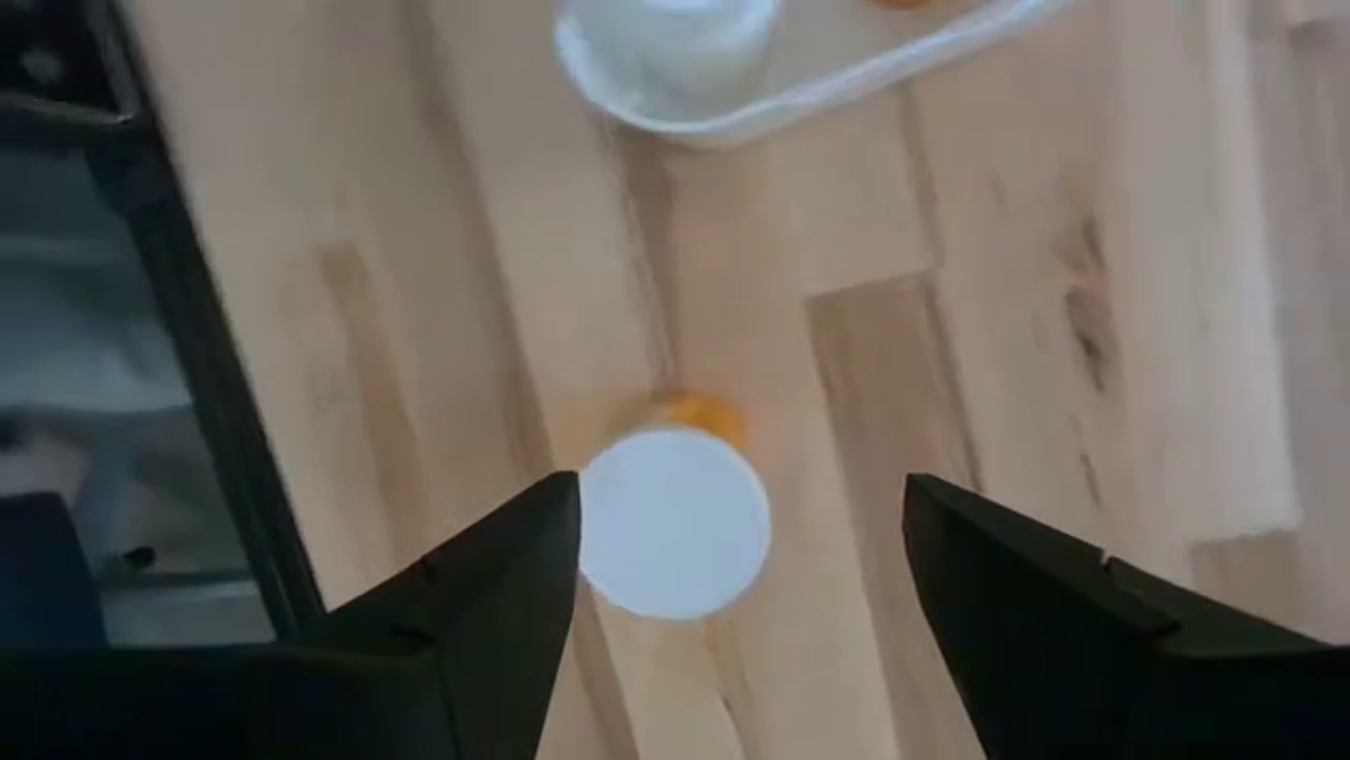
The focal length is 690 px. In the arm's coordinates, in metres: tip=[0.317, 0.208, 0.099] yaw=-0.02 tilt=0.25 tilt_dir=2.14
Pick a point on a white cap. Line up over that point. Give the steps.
White cap: at (678, 530)
Going straight down, the gripper lands at: (768, 392)
Gap right in the picture ≈ -0.018 m
Gap up in the picture ≈ -0.019 m
Picture right, in the arm's axes = (cos(yaw), sin(yaw)) = (cos(-0.02), sin(-0.02)) = (1.000, -0.020)
Picture up, in the arm's axes = (-sin(yaw), cos(yaw)) = (0.020, 1.000)
Move = gap right × picture right + gap up × picture up = -0.018 × (1.000, -0.020) + (-0.019) × (0.020, 1.000) = (-0.018, -0.019) m
Target = tip + move = (0.317, 0.208) + (-0.018, -0.019) = (0.299, 0.189) m
Distance to move = √((-0.018)² + (-0.019)²) = 0.026 m
Lined up to begin with (within 0.02 m)? 0.026 ≥ 0.02, so no
